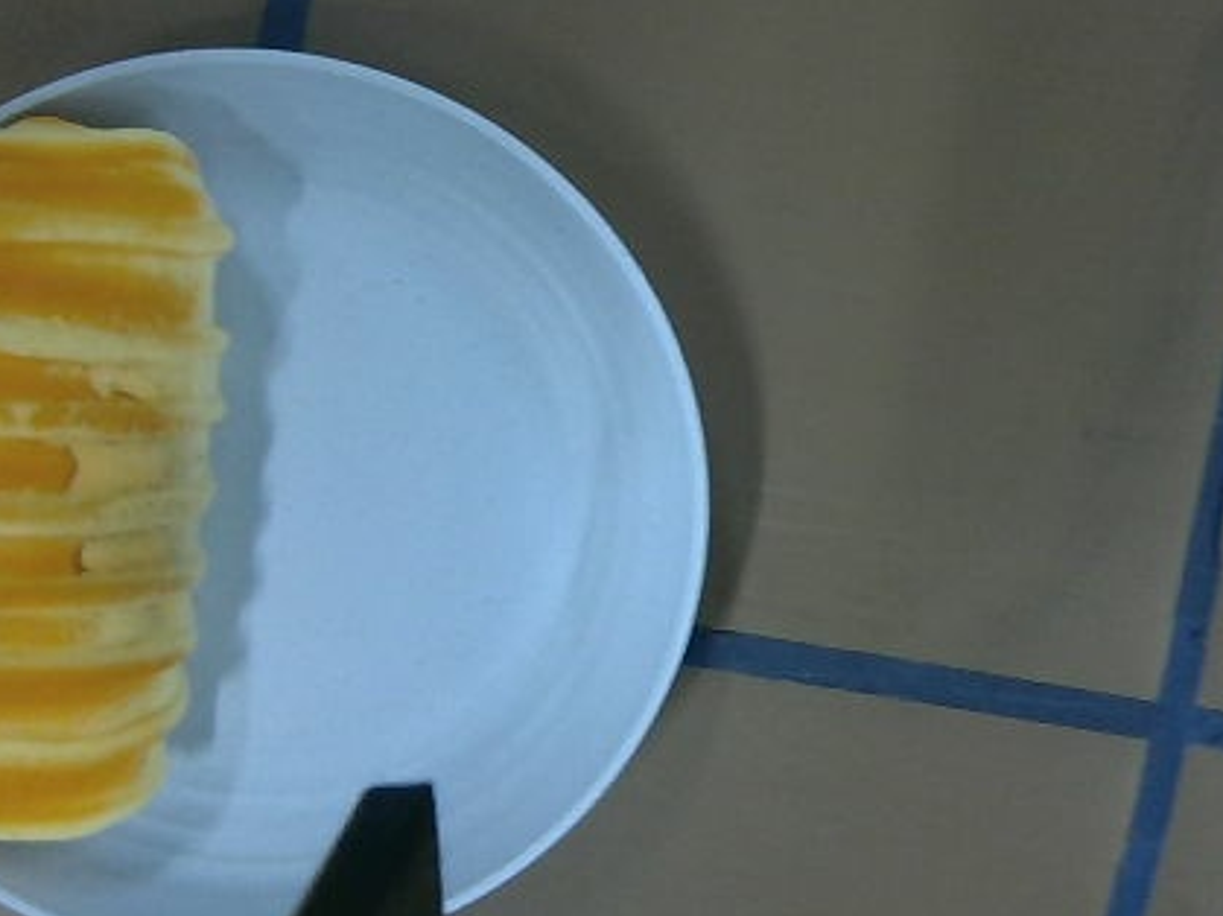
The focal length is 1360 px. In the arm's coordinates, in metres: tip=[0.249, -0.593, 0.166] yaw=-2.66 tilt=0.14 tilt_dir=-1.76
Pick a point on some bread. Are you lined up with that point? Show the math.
Bread: at (36, 474)
Spot straight below the gripper: (731, 554)
Error right in the image ≈ -0.140 m
Error up in the image ≈ 0.030 m
Image right, in the arm's axes = (cos(yaw), sin(yaw)) = (cos(-2.66), sin(-2.66)) = (-0.886, -0.463)
Image up, in the arm's axes = (-sin(yaw), cos(yaw)) = (0.463, -0.886)
Move = error right × image right + error up × image up = -0.140 × (-0.886, -0.463) + 0.030 × (0.463, -0.886) = (0.138, 0.038) m
Target = tip + move = (0.249, -0.593) + (0.138, 0.038) = (0.387, -0.555) m
Distance to move = √(0.138² + 0.038²) = 0.143 m
Lined up (within 0.02 m)? 0.143 ≥ 0.02, so no
